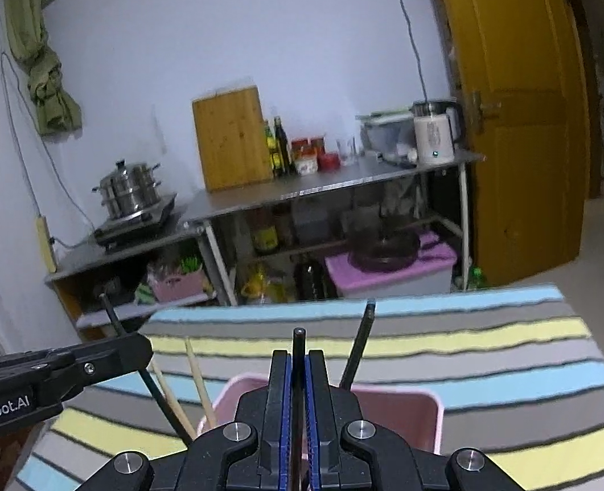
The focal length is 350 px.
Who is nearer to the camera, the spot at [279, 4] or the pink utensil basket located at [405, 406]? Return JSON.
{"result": "pink utensil basket located at [405, 406]"}
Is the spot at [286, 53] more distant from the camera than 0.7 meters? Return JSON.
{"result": true}
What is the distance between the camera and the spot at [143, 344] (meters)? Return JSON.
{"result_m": 0.16}
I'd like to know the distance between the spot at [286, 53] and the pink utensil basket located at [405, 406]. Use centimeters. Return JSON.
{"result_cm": 160}
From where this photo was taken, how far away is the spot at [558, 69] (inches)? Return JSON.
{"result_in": 48}
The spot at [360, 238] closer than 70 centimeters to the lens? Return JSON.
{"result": false}
